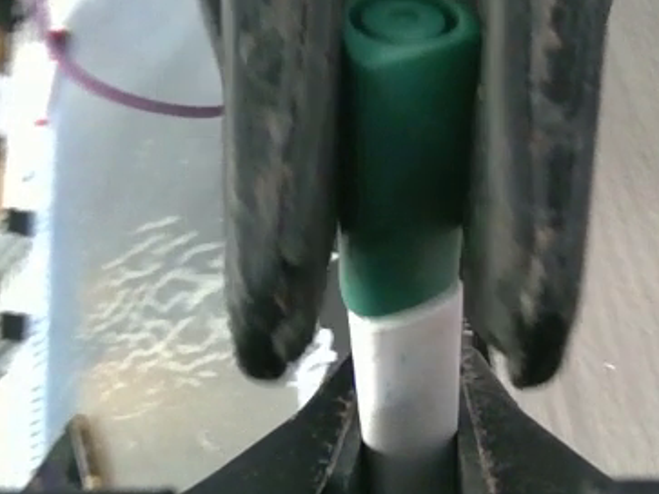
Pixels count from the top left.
- Depth of the surface at (177,138) from the viewer?
(A) 1352mm (B) 649mm
- (B) 649mm
- What's the z-distance of the surface at (207,217) from the camera?
(A) 587mm (B) 1066mm
- (A) 587mm
- How much distance separates the camera from the surface at (385,387)?
(A) 44mm (B) 94mm (C) 197mm (D) 417mm
- (B) 94mm
- Estimate the camera's range to the surface at (383,6).
(A) 125mm (B) 70mm
- (B) 70mm
- So how far away from us is the surface at (120,393) in this picture?
(A) 368mm (B) 629mm (C) 1075mm
- (B) 629mm
- what depth is the surface at (418,335) at
(A) 88mm (B) 43mm
- (A) 88mm
